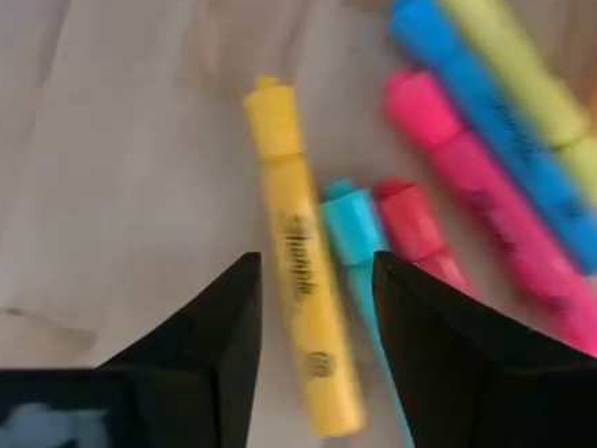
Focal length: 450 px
Operator: Is the perpendicular distance from the blue cap at (x=350, y=217) to the gripper's pointing axis greater than 2.8 centimeters?
[1] No [2] Yes
Robot: 1
Operator: The spot occupied by the long yellow marker at (x=305, y=273) is where the blue cap at (x=350, y=217) needs to end up; what move in the camera's left/right, up/down and forward/back directions gets it there? In cm, please.
Robot: left 1.5 centimeters, down 1.8 centimeters, back 0.3 centimeters
